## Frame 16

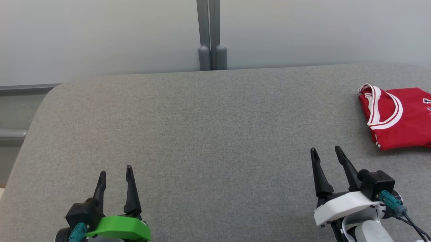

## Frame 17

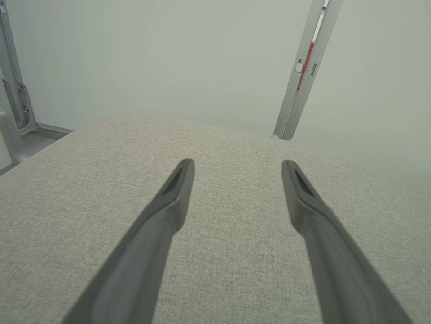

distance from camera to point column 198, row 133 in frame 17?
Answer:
Estimated at 426 millimeters.
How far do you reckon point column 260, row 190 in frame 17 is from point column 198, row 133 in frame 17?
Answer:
Close to 185 millimeters.
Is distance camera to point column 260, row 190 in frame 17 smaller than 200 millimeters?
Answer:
nope
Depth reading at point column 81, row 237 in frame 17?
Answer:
The depth is 219 millimeters.
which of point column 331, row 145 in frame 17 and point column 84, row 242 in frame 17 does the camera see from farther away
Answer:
Point column 331, row 145 in frame 17, it's more distant.
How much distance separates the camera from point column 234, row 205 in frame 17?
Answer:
271 millimeters.
